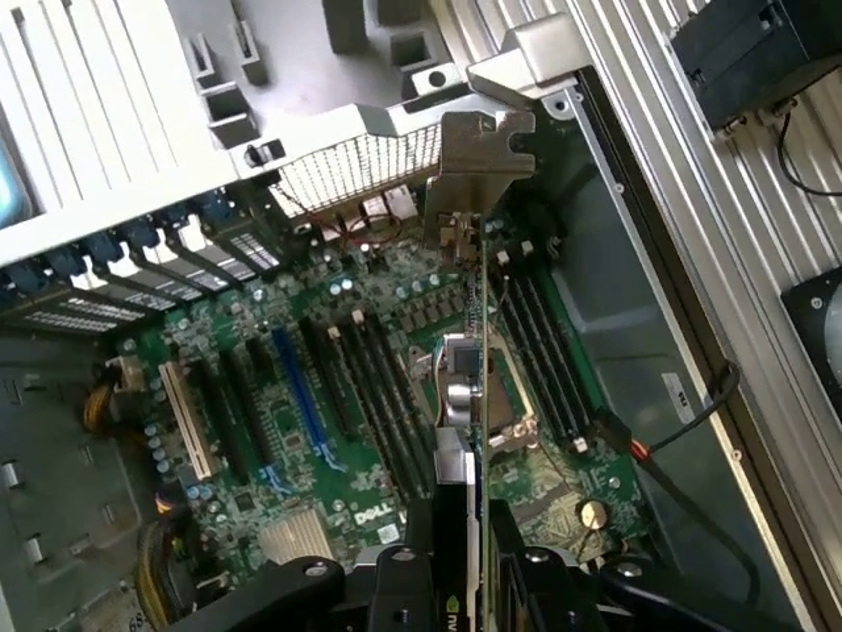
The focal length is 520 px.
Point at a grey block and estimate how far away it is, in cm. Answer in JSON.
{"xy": [346, 36], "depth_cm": 41.0}
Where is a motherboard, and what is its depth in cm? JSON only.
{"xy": [287, 400], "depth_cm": 38.0}
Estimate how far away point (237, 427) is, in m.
0.376
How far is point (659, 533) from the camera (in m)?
0.379
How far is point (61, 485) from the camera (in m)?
0.281
